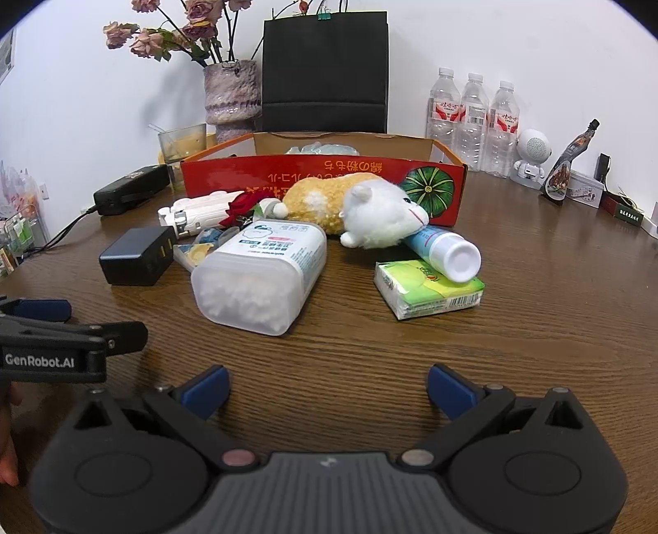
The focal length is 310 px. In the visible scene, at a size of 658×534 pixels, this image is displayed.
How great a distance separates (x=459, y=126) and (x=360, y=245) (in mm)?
512

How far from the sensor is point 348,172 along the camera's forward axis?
0.297 meters

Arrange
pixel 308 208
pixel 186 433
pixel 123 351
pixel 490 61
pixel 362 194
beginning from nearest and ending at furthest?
pixel 186 433, pixel 123 351, pixel 362 194, pixel 308 208, pixel 490 61

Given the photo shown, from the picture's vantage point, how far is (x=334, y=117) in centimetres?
52.6

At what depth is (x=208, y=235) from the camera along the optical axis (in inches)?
10.54

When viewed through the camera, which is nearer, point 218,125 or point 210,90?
point 210,90

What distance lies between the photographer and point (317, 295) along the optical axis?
0.218 metres

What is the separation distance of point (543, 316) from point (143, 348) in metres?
0.285

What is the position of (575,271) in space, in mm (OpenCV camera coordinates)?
(266, -26, 253)

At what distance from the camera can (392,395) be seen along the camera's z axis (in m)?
0.150

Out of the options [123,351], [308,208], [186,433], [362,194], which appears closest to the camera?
[186,433]

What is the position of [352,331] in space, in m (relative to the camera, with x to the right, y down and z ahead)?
(0.013, 0.022, 0.188)

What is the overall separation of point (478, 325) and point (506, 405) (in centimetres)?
12.7

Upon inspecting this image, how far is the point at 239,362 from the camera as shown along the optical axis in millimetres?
167

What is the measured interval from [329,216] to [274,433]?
18.3 centimetres

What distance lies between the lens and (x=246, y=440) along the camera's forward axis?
0.422ft

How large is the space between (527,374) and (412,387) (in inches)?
3.03

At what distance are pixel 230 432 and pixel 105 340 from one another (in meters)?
0.077

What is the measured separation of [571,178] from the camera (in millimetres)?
491

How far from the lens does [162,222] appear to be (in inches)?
11.25

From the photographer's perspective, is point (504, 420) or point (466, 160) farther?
point (466, 160)

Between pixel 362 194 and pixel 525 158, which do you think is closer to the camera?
pixel 362 194

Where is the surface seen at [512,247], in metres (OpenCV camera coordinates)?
(0.195, -0.052, 0.286)
